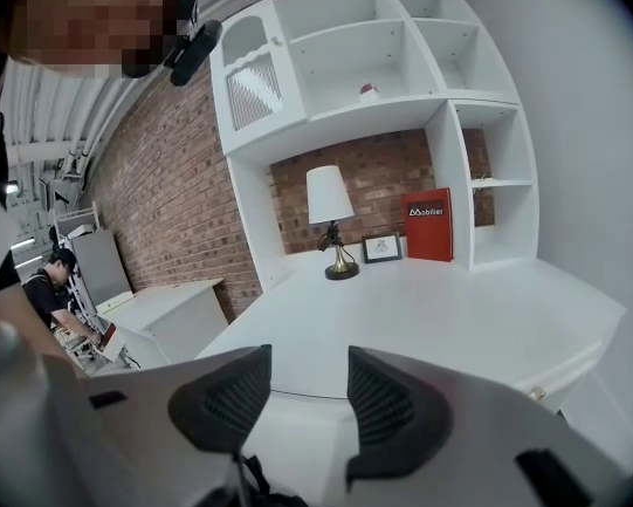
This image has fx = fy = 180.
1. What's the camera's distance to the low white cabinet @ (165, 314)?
67.1 cm
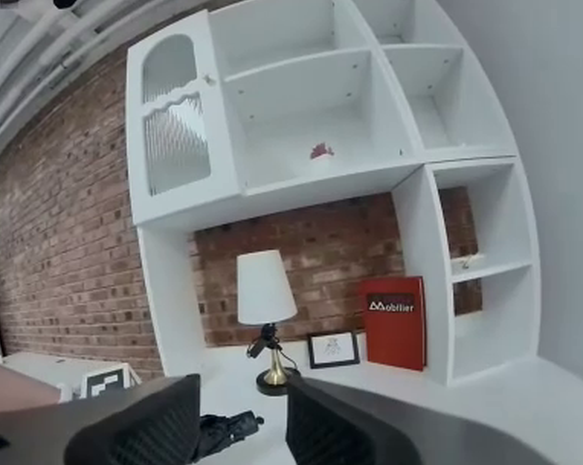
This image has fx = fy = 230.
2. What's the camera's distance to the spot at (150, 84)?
55.4 cm
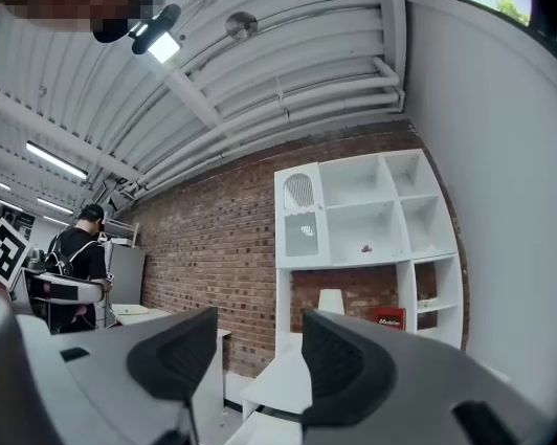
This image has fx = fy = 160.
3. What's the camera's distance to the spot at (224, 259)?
141.1 cm
